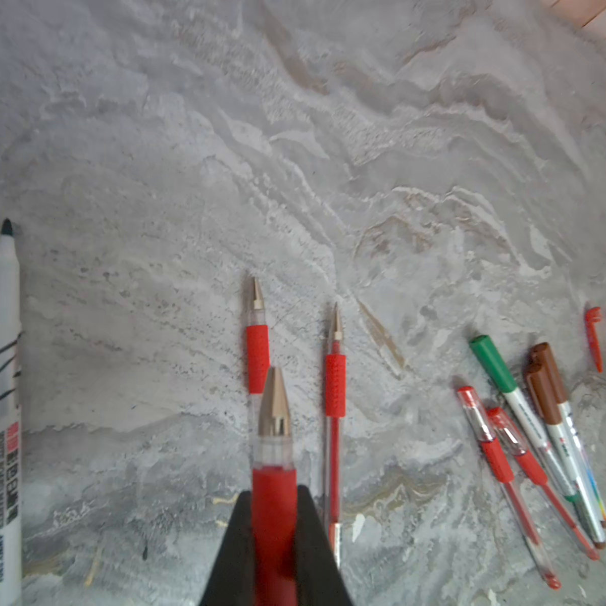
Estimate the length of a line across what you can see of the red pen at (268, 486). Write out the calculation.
True size ≈ 1.0 cm
Edges: (252, 486), (296, 486)
Size in the image = 296 - 252 = 44 px
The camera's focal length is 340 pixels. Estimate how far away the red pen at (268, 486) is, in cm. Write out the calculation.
Distance from the camera = focal length * true size / size in the image = 340 * 1.0 / 44 = 7.7 cm
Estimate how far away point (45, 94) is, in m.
0.140
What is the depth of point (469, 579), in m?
0.207
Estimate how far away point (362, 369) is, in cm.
19.0
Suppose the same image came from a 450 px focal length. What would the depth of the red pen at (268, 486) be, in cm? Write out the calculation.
Distance from the camera = focal length * true size / size in the image = 450 * 1.0 / 44 = 10.2 cm
